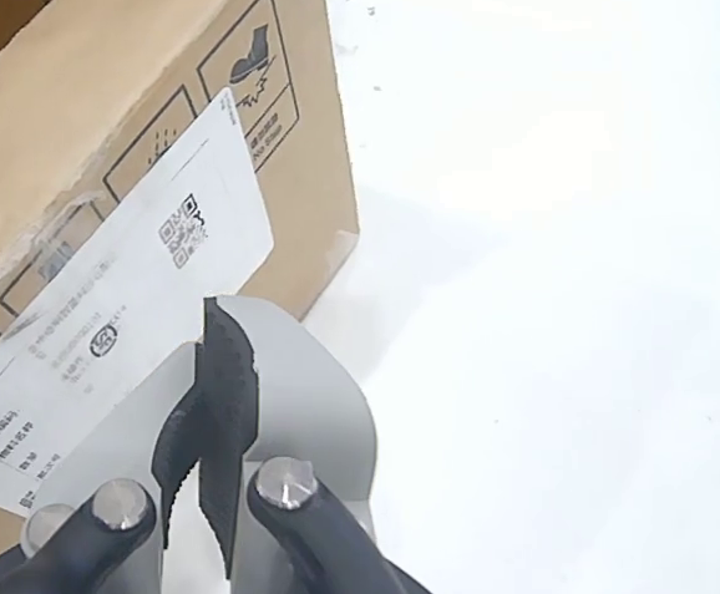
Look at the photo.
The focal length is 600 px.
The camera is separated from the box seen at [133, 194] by 14.6 cm.
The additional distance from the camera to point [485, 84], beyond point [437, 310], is 6.3 cm.
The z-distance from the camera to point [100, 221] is 13.9 cm.
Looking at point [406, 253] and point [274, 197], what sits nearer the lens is point [274, 197].
